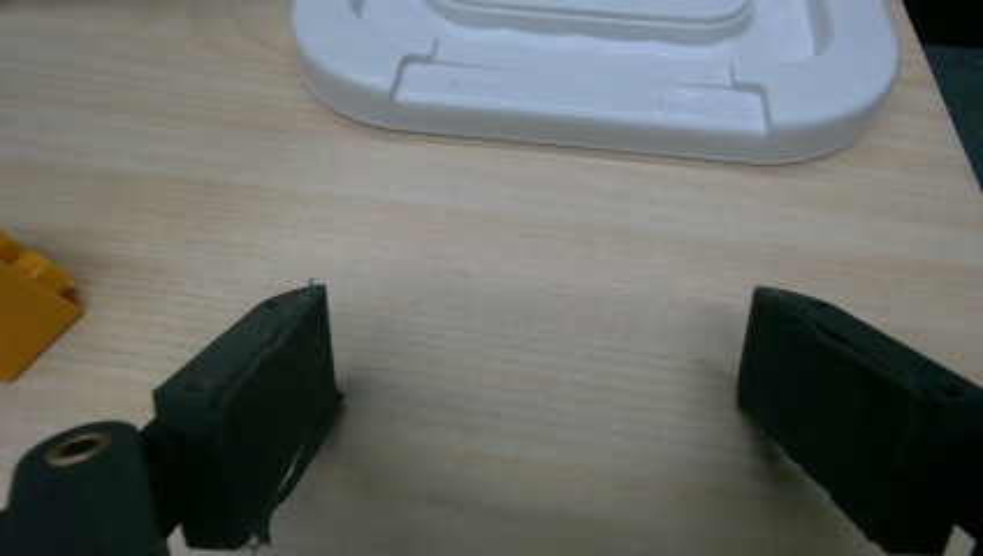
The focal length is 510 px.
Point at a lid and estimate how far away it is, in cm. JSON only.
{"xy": [603, 56], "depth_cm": 14.2}
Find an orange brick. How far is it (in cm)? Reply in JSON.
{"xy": [26, 309], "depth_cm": 9.9}
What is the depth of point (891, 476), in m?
0.060
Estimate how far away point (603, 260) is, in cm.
11.5
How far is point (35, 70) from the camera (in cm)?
14.9
